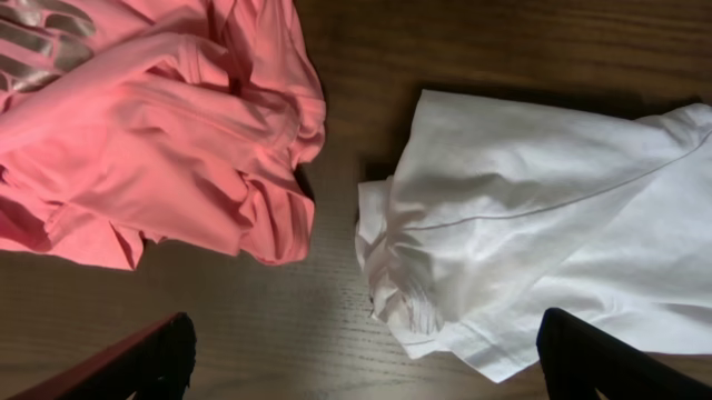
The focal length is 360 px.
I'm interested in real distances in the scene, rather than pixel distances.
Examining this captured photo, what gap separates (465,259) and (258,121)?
0.469 feet

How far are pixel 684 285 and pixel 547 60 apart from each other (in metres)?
0.171

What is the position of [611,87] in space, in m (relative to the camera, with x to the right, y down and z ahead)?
(0.166, -0.074, 0.235)

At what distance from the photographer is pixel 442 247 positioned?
21.1 cm

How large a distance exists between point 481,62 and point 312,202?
0.144 m

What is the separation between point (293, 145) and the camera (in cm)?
21.7

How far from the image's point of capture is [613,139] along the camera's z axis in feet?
0.710

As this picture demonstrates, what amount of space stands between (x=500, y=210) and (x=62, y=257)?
0.291 m

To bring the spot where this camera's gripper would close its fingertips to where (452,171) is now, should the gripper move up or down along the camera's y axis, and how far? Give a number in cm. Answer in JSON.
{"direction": "up", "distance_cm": 5.1}

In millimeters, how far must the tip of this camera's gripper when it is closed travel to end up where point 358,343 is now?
199

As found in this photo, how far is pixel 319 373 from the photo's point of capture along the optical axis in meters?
0.285

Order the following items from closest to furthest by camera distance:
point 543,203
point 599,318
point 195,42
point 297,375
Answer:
point 195,42
point 543,203
point 599,318
point 297,375

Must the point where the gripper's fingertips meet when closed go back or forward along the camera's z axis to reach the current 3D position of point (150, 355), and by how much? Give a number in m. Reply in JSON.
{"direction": "back", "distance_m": 0.018}

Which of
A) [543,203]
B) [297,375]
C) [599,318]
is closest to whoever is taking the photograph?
[543,203]

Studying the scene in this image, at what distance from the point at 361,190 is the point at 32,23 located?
0.206m

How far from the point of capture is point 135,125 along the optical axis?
196 mm

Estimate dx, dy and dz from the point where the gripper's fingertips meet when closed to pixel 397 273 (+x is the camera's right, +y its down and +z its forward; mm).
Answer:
(23, 9, 113)

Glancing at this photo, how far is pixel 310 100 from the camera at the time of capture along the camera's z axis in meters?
0.222

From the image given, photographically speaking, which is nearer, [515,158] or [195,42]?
[195,42]

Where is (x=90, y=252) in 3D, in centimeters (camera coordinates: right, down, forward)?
(-18.7, 3.7, 25.0)

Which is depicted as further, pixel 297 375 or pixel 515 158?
pixel 297 375

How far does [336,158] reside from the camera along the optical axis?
0.248 meters

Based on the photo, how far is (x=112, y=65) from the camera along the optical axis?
0.187 metres

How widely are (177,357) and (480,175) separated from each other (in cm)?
18.1

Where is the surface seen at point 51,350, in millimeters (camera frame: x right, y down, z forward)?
(-243, 119, 283)

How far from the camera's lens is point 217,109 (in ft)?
0.642
